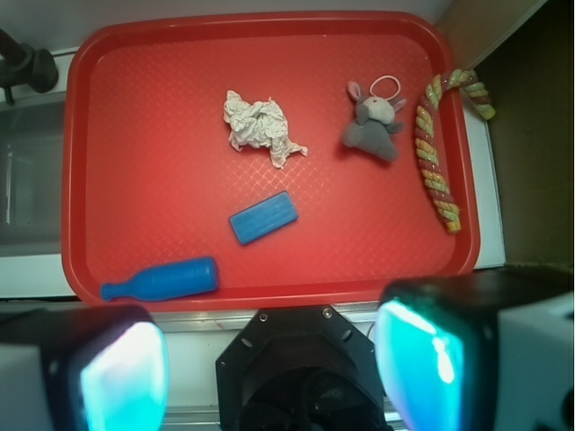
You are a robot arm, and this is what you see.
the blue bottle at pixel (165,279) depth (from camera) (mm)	257
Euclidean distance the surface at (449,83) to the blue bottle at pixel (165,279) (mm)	334
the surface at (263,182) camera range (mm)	290
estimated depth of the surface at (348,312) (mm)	279
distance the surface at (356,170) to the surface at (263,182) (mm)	93
